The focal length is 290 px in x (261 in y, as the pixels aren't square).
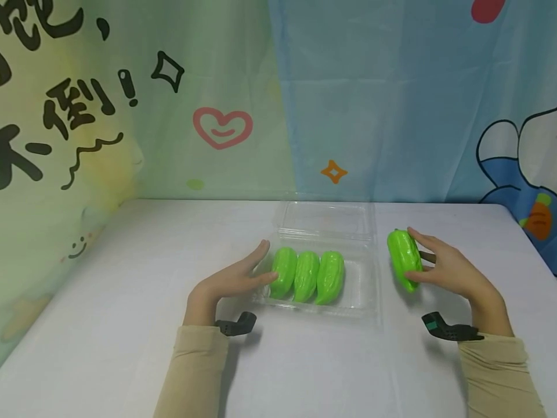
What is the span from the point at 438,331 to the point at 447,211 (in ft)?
1.215

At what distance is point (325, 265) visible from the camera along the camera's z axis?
547mm

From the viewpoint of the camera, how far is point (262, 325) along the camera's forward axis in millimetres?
520

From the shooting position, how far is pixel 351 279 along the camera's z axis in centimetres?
56.6

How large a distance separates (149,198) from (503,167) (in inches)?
35.09

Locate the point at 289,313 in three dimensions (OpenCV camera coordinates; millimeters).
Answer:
(21, 216, 533)

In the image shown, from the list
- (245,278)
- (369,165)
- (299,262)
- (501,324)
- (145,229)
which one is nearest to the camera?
(501,324)

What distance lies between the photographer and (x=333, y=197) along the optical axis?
0.743m

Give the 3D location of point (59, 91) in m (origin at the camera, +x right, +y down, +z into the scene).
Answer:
(-0.378, -0.226, 0.519)

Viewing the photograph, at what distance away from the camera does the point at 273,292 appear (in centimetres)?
53.0

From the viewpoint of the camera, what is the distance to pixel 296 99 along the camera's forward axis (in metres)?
0.552

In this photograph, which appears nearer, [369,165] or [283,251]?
[283,251]

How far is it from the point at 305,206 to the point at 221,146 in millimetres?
255

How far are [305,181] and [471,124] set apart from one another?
14.72 inches

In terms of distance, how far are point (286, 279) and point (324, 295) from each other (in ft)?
0.251

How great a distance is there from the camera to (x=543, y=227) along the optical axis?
2.035 ft

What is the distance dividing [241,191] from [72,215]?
0.365m

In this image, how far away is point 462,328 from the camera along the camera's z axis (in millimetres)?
381

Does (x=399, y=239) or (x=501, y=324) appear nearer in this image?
(x=501, y=324)

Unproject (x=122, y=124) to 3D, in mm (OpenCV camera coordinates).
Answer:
(-320, -193, 608)

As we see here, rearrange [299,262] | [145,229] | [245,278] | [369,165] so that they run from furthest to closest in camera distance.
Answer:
1. [145,229]
2. [369,165]
3. [299,262]
4. [245,278]

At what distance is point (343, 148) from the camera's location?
0.620 m

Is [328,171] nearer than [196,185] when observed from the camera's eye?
Yes
